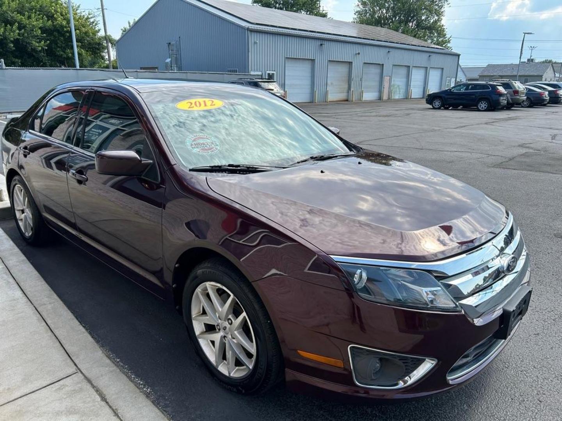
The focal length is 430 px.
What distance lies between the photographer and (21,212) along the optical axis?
178 inches

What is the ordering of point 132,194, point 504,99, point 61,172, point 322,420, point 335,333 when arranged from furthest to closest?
point 504,99 → point 61,172 → point 132,194 → point 322,420 → point 335,333

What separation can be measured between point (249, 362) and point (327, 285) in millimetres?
710

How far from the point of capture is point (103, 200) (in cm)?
303

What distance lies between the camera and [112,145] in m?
3.10

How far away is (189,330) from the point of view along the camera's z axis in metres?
2.59

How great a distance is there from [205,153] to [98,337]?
146 centimetres

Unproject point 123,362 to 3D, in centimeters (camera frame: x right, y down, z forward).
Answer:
(-98, 95, 269)

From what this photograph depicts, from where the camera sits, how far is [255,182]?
247cm

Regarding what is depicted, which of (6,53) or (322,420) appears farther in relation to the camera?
(6,53)

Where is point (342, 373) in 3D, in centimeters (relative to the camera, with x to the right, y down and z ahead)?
(27, 71, 190)

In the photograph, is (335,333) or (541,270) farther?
(541,270)

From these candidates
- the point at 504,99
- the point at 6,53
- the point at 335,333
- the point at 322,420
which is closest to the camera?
the point at 335,333

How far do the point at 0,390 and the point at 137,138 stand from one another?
1.64 meters

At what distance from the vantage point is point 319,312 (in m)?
1.88

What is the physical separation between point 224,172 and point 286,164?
0.49 metres

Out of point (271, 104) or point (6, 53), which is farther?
point (6, 53)

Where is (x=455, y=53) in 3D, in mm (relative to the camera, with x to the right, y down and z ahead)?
(17384, -15710, 43281)

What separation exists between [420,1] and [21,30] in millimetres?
51218

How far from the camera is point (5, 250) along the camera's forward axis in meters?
4.17

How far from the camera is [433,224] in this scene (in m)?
2.12

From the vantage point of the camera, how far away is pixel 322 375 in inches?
76.7

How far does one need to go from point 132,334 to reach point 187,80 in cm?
216
